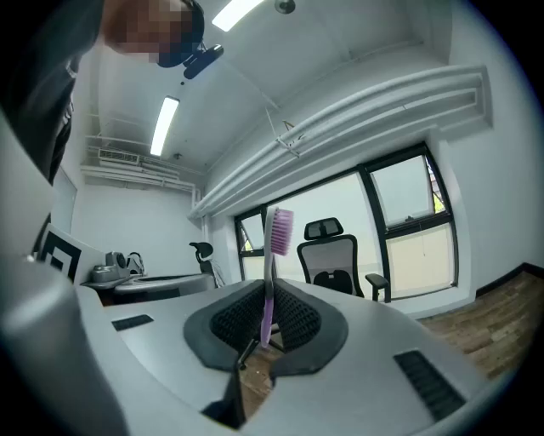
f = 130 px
Along the camera's viewing axis, the lilac toothbrush at pixel (269, 280) is 0.10 m out.
Measured in 3D, the distance from the lilac toothbrush at pixel (269, 280) to point (205, 202) is 2.63 m.
Ranking point (371, 226) and point (189, 197) by depth, the farther comes out as point (189, 197).
